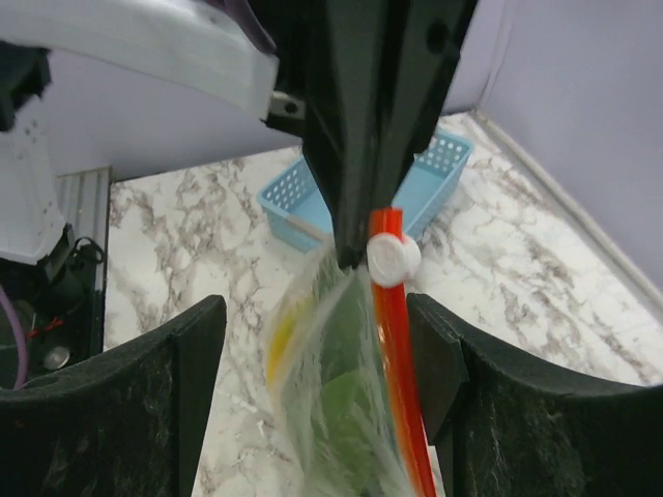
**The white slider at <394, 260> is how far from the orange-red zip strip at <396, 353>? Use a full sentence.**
The distance separating the orange-red zip strip at <396, 353> and the white slider at <394, 260> is roughly 1.1 inches.

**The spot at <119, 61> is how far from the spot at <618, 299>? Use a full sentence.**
The distance separating the spot at <618, 299> and the spot at <119, 61> is roughly 25.0 inches.

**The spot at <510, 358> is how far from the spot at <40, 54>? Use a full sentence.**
The distance separating the spot at <40, 54> and the spot at <510, 358> is roughly 15.0 inches.

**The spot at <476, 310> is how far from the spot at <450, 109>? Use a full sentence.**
The distance separating the spot at <450, 109> and the spot at <476, 310> is roughly 19.6 inches.

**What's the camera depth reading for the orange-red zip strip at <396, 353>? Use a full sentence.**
The range from the camera to the orange-red zip strip at <396, 353> is 4.9 inches.

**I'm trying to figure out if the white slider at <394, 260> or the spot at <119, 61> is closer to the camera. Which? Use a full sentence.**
Between the white slider at <394, 260> and the spot at <119, 61>, the one more in the foreground is the white slider at <394, 260>.

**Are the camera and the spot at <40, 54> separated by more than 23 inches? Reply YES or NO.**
NO

